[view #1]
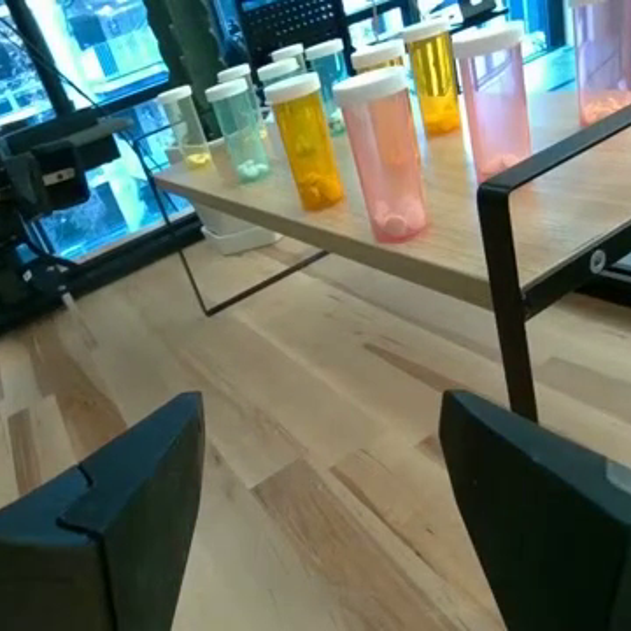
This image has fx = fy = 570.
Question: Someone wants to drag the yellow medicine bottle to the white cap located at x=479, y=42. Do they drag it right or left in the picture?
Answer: right

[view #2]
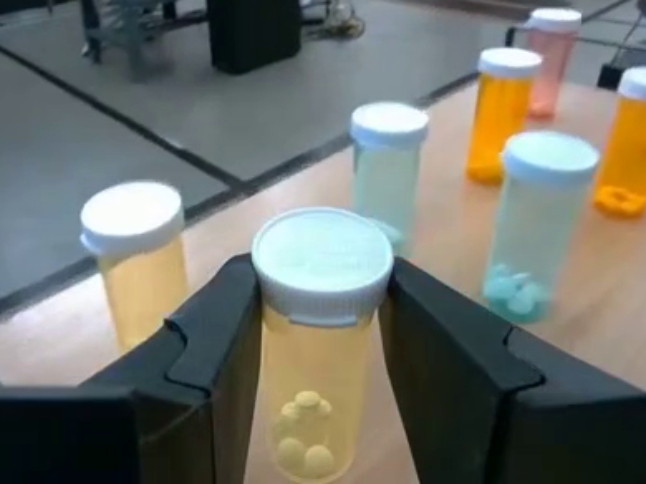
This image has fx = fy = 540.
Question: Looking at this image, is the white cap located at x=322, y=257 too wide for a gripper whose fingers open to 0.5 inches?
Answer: Yes

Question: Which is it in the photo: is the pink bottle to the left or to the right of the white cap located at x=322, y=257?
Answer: right

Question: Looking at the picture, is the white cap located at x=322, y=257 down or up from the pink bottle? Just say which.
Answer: down

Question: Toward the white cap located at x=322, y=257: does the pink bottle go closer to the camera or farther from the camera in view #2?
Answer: closer

